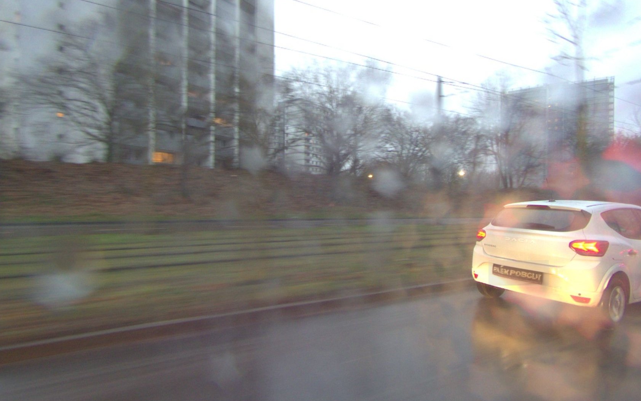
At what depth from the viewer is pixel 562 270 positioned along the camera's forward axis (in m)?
4.13

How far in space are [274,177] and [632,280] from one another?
27344 mm

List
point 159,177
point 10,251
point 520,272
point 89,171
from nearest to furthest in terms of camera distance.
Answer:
1. point 520,272
2. point 10,251
3. point 89,171
4. point 159,177

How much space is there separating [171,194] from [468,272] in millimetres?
22594

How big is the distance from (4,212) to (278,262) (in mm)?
18270

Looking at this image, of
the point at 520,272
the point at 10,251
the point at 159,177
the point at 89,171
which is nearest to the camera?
the point at 520,272

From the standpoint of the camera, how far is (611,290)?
4.64 meters

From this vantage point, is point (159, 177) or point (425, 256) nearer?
point (425, 256)

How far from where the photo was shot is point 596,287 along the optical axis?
447cm

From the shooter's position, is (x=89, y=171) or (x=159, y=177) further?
(x=159, y=177)

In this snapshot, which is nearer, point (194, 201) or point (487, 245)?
point (487, 245)

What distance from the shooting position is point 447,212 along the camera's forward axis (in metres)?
33.7

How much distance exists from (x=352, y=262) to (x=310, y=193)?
76.7 ft

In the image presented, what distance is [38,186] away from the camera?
21.0 m

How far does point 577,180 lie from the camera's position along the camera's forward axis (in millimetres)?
11038

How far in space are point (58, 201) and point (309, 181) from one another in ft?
60.6

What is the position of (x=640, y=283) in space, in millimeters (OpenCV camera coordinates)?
(4178, 1042, 5052)

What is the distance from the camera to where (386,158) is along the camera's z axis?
4279 cm

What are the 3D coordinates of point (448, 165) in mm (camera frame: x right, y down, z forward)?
(13131, -3426, 38926)

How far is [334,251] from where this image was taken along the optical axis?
9035mm

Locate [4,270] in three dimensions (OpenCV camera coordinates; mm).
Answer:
(-5332, 1141, 6145)

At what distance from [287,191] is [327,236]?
57.3 ft

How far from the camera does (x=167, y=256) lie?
25.9 feet
